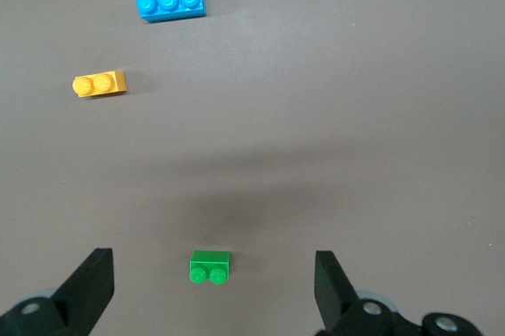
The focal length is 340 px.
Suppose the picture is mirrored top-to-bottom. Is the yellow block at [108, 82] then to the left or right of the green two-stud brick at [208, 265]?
Left.

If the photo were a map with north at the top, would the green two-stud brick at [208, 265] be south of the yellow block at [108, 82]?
Yes.

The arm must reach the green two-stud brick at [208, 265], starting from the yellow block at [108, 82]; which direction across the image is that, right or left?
Right.

